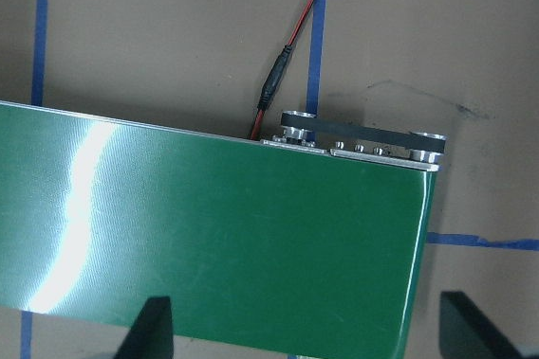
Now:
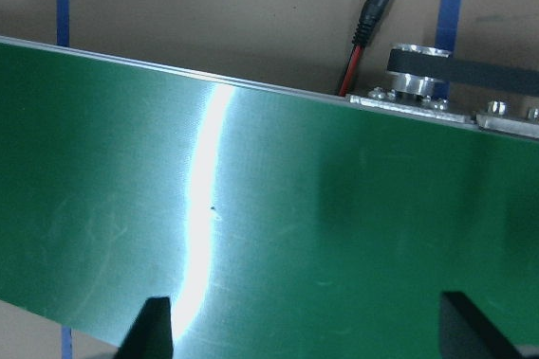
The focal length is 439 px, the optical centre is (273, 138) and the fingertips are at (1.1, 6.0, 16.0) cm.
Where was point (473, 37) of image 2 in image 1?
[326, 105]
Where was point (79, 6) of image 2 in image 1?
[51, 77]
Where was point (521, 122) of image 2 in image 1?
[351, 152]
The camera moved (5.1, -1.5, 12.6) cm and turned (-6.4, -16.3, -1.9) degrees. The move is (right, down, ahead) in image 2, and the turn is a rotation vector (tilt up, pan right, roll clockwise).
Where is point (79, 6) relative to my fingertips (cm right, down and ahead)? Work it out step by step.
Match in image 1: (51, 77)
Lens distortion: small
With the camera's turn undone = (51, 77) rotated by (6.4, 16.3, 1.9) degrees = (191, 29)
Disparity in x = 191 - 79 = 112 px
Pixels from centre = 191 - 273 = -82 px
Depth = (focal length × move right - pixels from centre × move ahead) / disparity = (439 × 5.1 - (-82) × 12.6) / 112 = (2238.9 - (-1033.2)) / 112 = 3272.1 / 112 = 29.2 cm
Right of the camera = (x - centre x) × depth / focal length = (79 - 273) × 29.2 / 439 = -12.9 cm
Down from the camera = (y - centre y) × depth / focal length = (6 - 138) × 29.2 / 439 = -8.8 cm
From the fingertips = (right, down, depth) - fingertips = (-12.9, -8.8, 29.2) - (1.1, 6.0, 16.0) = (-14.0, -14.8, 13.2) cm
Between the fingers? no
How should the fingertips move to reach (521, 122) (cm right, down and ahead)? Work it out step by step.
Match in image 1: (351, 152)
Lens distortion: small
With the camera's turn undone = (351, 152) rotated by (6.4, 16.3, 1.9) degrees = (491, 107)
Disparity in x = 491 - 521 = -30 px
Pixels from centre = 491 - 273 = 218 px
Depth = (focal length × move right - pixels from centre × move ahead) / disparity = (439 × 5.1 - 218 × 12.6) / (-30) = (2238.9 - 2746.8) / (-30) = -507.9 / (-30) = 16.9 cm
Right of the camera = (x - centre x) × depth / focal length = (521 - 273) × 16.9 / 439 = 9.5 cm
Down from the camera = (y - centre y) × depth / focal length = (122 - 138) × 16.9 / 439 = -0.6 cm
From the fingertips = (right, down, depth) - fingertips = (9.5, -0.6, 16.9) - (1.1, 6.0, 16.0) = (8.4, -6.6, 0.9) cm
Between the fingers? no
